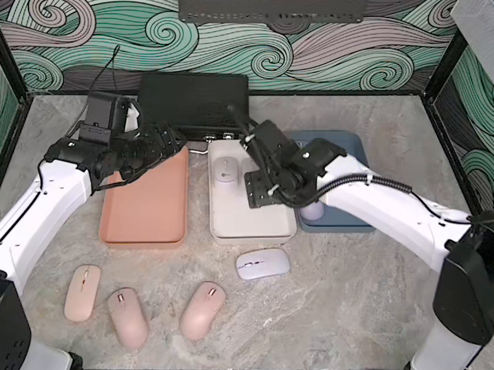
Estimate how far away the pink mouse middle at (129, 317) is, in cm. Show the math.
Endpoints: (118, 286), (140, 348)
Physical size ≈ 12.0 cm
Apparent size = √((140 - 118)² + (348 - 286)²) = 66 px
Focal length ≈ 430 px
Depth = focal length × physical size / apparent size = 430 × 12.0 / 66 = 78.2 cm
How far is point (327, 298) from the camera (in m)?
0.870
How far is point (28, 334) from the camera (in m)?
0.472
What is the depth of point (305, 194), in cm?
61.3
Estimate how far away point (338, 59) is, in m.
1.208
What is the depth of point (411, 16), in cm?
109.3
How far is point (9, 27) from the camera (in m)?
1.117
